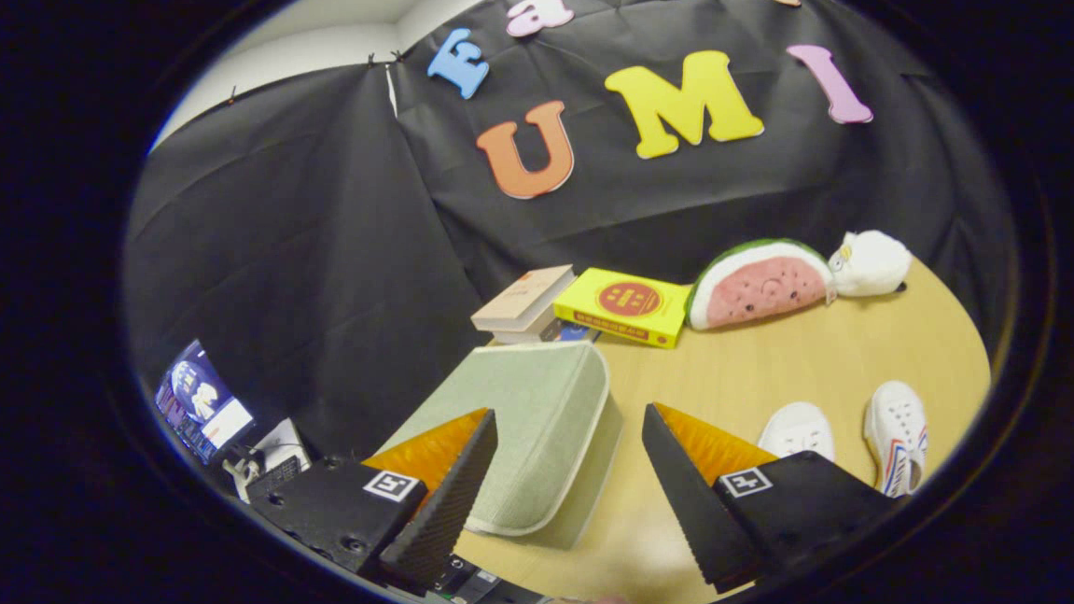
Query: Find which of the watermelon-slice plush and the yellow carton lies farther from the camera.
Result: yellow carton
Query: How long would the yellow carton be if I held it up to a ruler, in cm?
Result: 25
